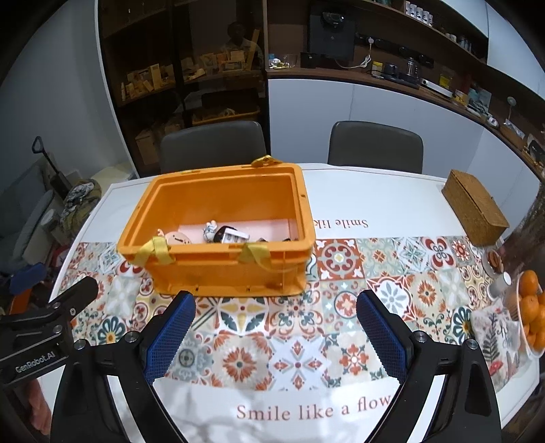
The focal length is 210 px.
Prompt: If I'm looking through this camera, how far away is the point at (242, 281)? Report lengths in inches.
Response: 13.4in

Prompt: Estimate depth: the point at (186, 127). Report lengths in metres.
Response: 0.948m

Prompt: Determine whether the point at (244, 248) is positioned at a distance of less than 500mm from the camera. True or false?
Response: true

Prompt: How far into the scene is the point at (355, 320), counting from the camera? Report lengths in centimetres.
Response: 32.5cm

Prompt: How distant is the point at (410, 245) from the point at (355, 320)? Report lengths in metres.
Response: 0.239m

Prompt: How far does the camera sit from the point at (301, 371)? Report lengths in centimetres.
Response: 27.4cm

